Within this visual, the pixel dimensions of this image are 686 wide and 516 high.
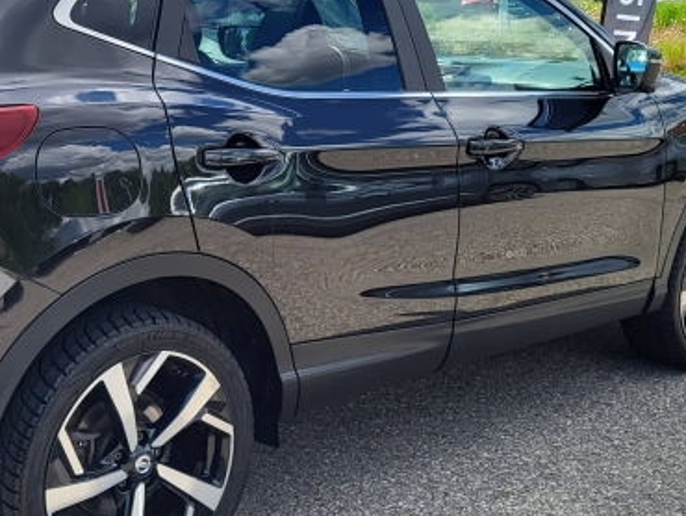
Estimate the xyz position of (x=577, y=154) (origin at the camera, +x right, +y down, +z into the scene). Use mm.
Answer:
(767, -341, 3964)

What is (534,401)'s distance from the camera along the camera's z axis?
4476mm

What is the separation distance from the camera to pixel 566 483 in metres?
3.75

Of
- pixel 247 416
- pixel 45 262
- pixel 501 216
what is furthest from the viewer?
pixel 501 216

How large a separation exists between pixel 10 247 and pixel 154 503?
2.74 feet

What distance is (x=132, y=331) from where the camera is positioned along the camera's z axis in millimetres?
2716

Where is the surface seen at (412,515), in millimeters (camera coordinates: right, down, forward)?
(201, 757, 3487)

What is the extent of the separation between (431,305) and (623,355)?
5.80ft

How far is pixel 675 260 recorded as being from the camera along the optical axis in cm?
454

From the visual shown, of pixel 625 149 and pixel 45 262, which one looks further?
pixel 625 149

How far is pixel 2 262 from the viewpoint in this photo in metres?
2.47

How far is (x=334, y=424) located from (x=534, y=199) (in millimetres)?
1083

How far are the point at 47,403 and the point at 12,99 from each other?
0.69 m

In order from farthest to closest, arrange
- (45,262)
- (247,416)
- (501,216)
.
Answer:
(501,216) > (247,416) > (45,262)

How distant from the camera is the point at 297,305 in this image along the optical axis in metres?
3.13

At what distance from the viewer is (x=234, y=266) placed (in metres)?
2.93

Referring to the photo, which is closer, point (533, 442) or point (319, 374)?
point (319, 374)

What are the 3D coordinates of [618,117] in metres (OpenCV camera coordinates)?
(0.95, -0.49, 4.19)

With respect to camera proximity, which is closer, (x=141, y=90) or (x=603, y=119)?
(x=141, y=90)

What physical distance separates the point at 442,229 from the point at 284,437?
1.02m

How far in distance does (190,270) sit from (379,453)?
1.37 metres

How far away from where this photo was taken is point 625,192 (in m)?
4.20

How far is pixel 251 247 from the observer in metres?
2.96
